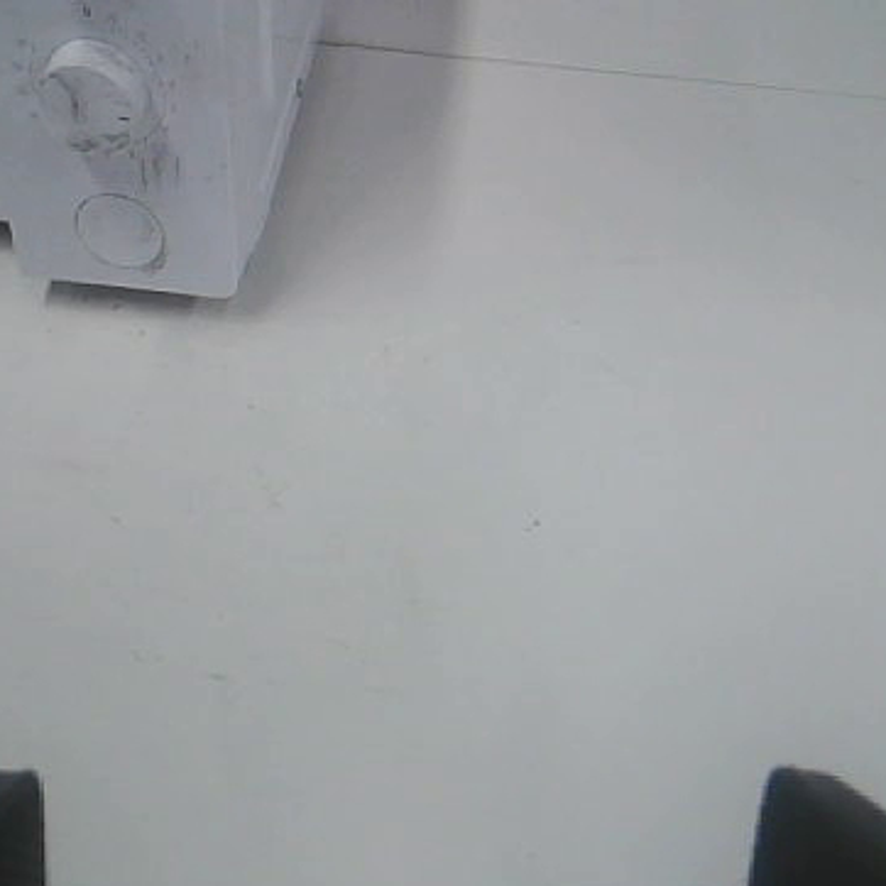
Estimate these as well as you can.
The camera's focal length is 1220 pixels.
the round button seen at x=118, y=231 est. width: 0.035 m
